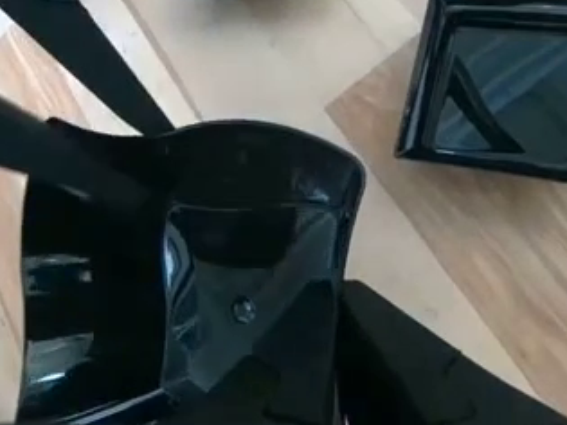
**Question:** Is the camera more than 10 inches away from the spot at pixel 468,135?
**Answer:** Nope

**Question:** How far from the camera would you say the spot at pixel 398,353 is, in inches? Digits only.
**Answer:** 3.0

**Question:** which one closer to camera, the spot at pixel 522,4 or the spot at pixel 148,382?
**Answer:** spot at pixel 148,382

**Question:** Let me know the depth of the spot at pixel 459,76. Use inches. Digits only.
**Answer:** 7.7

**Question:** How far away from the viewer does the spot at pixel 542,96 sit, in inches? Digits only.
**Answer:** 7.3

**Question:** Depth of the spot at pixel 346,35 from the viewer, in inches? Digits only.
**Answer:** 8.8

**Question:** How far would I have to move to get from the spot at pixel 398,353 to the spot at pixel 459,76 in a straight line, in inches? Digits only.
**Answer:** 5.7

